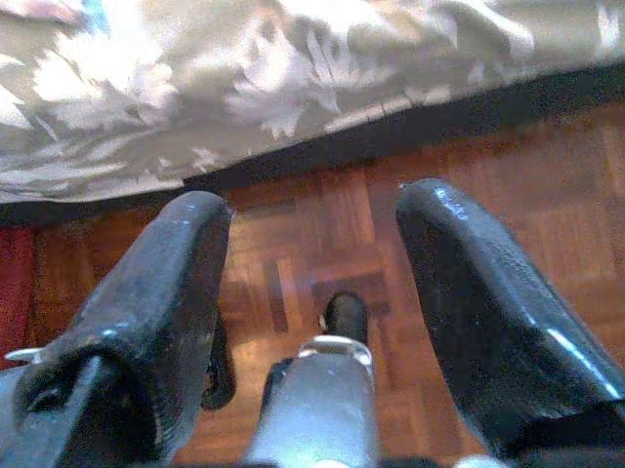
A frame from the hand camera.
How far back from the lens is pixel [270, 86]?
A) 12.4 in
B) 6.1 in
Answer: A)
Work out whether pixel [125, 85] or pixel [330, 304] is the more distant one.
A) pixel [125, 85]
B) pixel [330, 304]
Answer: B)
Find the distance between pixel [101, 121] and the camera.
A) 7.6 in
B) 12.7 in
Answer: B)
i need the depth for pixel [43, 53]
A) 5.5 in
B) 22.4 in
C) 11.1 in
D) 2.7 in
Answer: C)
